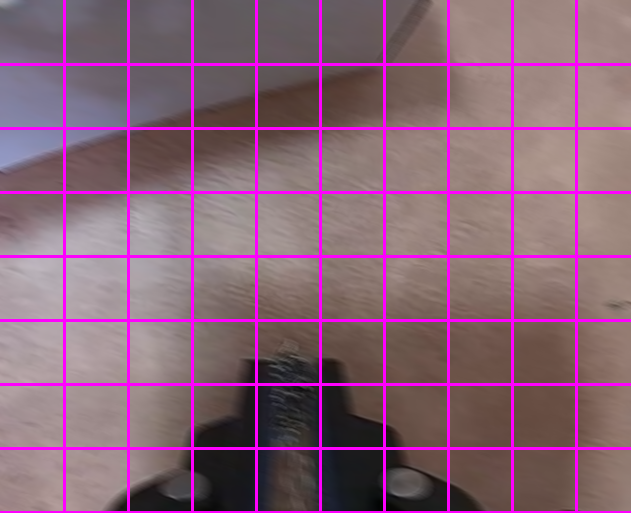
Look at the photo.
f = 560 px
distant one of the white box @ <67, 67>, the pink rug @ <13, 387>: The pink rug
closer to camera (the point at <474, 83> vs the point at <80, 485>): The point at <80, 485>
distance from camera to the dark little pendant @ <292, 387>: 13cm
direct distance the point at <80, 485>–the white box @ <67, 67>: 10cm
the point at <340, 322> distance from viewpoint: 14cm
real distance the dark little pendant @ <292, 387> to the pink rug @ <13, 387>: 7cm
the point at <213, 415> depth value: 14cm
